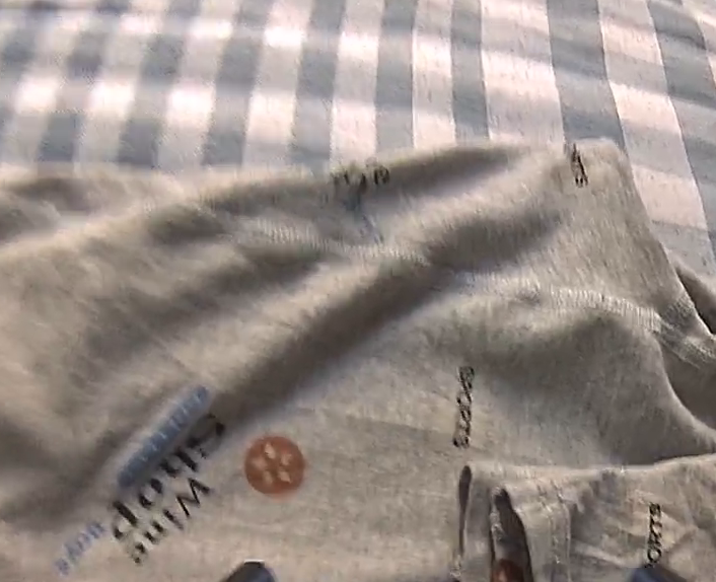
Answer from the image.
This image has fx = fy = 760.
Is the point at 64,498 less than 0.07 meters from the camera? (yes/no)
No
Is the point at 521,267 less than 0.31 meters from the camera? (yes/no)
Yes
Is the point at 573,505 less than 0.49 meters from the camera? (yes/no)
Yes
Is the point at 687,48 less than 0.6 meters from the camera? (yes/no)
Yes
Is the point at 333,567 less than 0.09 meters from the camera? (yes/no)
No
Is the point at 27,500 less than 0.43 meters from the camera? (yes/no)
Yes
